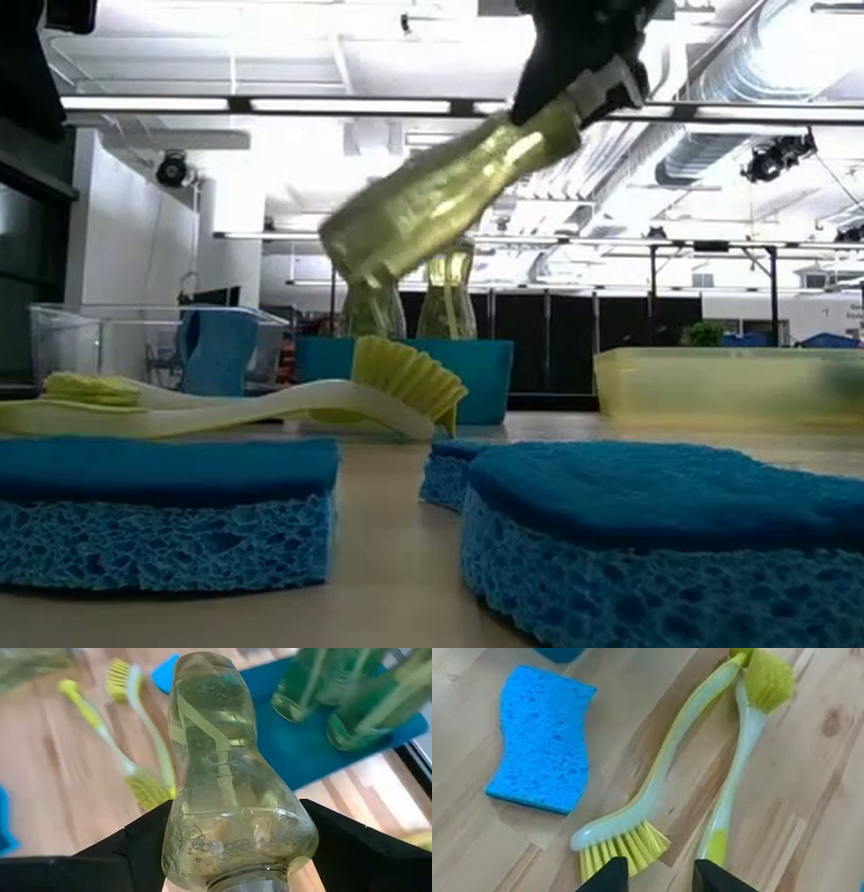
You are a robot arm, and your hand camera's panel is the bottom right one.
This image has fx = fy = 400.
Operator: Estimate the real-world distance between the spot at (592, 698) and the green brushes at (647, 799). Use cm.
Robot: Roughly 9.3 centimetres in a straight line.
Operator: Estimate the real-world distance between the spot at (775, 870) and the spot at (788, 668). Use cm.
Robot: Roughly 17.3 centimetres in a straight line.
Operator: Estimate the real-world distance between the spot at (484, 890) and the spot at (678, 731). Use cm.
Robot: Roughly 19.3 centimetres in a straight line.
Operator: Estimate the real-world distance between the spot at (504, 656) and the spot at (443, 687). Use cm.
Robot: Roughly 5.4 centimetres in a straight line.
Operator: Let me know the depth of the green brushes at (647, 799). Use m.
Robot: 0.305 metres or so.
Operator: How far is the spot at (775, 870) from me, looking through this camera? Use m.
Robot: It's roughly 0.345 metres from the lens.
